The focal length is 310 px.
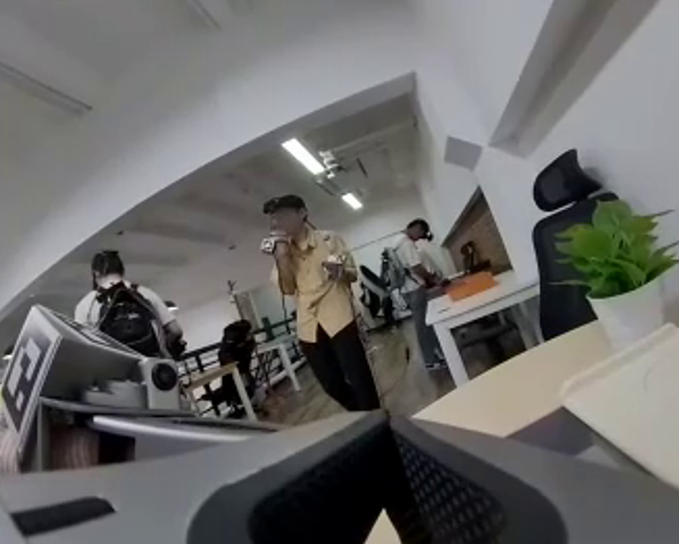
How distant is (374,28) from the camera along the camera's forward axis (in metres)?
1.75

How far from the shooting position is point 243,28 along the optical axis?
2004 mm

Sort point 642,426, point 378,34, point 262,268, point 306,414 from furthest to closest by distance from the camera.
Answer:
1. point 262,268
2. point 306,414
3. point 378,34
4. point 642,426

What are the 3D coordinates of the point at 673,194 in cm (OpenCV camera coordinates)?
(89.8, -20.2, 54.7)

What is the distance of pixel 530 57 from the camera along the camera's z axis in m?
0.76

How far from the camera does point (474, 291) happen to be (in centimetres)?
168.2

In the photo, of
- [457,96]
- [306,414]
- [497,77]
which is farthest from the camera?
[306,414]

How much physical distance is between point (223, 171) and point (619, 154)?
2388 millimetres

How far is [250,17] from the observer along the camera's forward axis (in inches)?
78.41

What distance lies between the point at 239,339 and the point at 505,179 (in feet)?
9.94

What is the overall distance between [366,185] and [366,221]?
24.83 inches

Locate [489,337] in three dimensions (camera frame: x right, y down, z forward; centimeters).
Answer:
(65.8, 30.1, 127.9)

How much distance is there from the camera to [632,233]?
0.30 meters

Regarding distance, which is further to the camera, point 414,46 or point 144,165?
point 144,165

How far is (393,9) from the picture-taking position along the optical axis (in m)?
1.72

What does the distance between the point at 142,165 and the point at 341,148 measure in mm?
2512

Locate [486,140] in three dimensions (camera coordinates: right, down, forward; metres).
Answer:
(0.798, -0.727, 1.501)

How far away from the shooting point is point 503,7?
74.7 cm

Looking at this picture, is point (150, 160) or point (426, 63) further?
point (150, 160)

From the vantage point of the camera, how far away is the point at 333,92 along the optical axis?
6.003 ft

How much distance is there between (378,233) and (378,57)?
3.81 meters

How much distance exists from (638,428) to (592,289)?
0.893ft

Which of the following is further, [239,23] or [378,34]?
[239,23]
